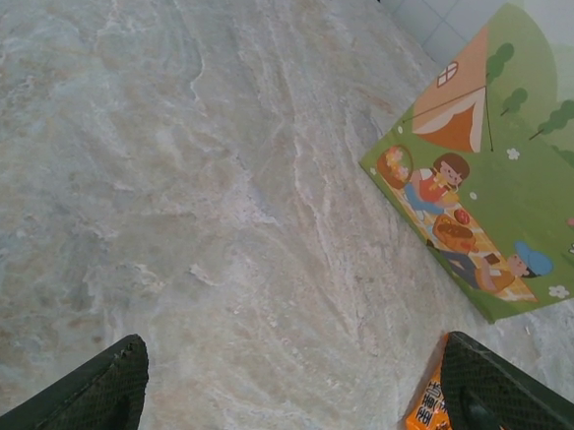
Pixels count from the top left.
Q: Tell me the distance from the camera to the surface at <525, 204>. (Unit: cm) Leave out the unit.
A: 27.9
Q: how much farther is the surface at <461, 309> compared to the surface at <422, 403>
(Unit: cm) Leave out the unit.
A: 7.2
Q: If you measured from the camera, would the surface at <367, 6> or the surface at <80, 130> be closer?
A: surface at <80, 130>
